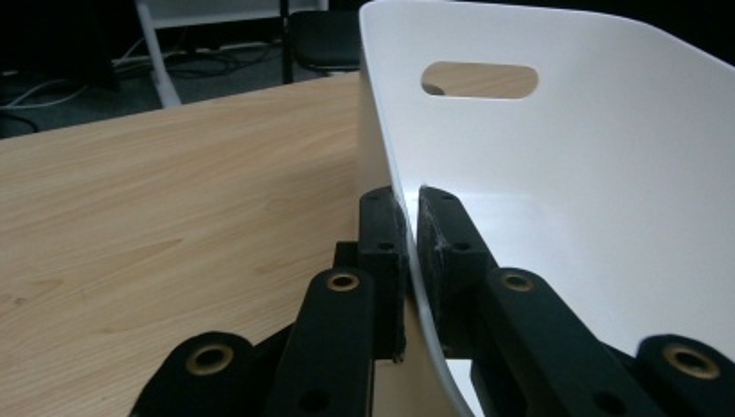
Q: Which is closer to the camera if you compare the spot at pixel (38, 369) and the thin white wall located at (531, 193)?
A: the spot at pixel (38, 369)
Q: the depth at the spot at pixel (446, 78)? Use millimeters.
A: 518 millimeters
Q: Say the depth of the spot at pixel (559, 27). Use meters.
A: 0.249 meters
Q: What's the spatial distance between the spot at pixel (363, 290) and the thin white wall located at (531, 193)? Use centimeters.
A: 27.5 centimeters
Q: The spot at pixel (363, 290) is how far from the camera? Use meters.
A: 0.071 meters
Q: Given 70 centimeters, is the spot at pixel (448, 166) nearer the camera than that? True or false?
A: true
